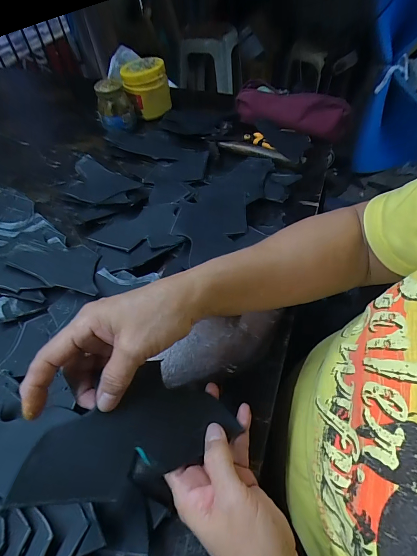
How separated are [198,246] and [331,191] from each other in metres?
1.329

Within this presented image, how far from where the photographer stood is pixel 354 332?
0.966 ft

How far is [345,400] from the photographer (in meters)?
0.266

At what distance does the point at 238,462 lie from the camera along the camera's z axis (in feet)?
0.885

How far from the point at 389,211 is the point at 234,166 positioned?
33.9 cm

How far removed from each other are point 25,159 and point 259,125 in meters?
0.488

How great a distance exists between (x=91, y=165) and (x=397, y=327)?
0.550 meters

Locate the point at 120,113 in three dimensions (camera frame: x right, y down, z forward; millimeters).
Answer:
(-184, -344, 649)

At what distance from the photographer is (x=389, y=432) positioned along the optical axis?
198 mm

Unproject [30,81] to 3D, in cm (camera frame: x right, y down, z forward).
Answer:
(-48.0, -53.0, 83.8)

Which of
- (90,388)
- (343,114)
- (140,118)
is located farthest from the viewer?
(140,118)

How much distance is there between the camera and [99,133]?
669 millimetres

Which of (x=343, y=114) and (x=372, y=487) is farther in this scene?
(x=343, y=114)

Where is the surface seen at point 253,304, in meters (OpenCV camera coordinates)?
(0.042, 0.025, 0.292)

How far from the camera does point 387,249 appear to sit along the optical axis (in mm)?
275

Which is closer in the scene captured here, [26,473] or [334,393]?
[26,473]

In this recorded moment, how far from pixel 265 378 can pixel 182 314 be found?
0.156 metres

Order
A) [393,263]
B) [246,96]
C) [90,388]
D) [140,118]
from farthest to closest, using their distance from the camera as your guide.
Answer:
[140,118]
[246,96]
[393,263]
[90,388]

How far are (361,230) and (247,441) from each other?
0.226m

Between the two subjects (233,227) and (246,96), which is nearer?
(233,227)

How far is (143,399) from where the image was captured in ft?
0.871

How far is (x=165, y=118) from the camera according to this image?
0.684 metres

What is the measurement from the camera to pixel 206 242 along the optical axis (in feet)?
1.259
